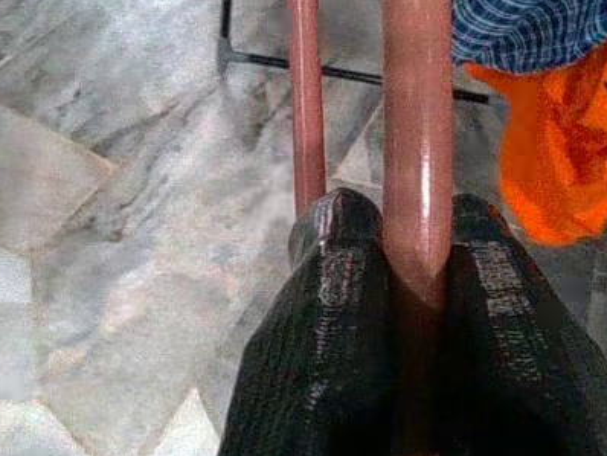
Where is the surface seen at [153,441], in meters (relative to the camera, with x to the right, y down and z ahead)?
(-0.182, 0.260, 0.780)

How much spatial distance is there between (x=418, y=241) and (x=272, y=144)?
97.6 centimetres

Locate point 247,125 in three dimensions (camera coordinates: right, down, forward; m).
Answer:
(-0.094, -0.173, 1.054)

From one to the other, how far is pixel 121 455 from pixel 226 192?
398 millimetres

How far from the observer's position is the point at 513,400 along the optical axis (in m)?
0.057

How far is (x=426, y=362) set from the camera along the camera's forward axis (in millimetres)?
75

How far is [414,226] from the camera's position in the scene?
0.074 metres

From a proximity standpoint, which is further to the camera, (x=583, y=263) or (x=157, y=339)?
(x=583, y=263)

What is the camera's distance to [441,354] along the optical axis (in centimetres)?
7.5

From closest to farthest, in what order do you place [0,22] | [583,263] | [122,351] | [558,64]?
1. [558,64]
2. [122,351]
3. [583,263]
4. [0,22]

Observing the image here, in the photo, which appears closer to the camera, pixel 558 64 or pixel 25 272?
pixel 558 64

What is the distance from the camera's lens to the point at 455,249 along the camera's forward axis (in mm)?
75

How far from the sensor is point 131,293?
0.873 m

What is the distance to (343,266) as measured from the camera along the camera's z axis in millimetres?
71

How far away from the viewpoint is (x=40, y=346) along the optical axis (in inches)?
32.48

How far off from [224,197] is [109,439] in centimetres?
37.8

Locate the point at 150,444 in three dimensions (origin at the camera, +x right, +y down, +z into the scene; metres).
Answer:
(-0.185, 0.262, 0.777)

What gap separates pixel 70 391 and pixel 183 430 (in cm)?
15.0

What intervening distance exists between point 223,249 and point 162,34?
47.3cm

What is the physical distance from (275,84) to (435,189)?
1071 mm

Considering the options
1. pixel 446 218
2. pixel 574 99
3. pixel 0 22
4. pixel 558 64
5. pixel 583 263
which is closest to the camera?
pixel 446 218

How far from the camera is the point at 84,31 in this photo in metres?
1.131

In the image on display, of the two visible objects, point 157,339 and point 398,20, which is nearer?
point 398,20
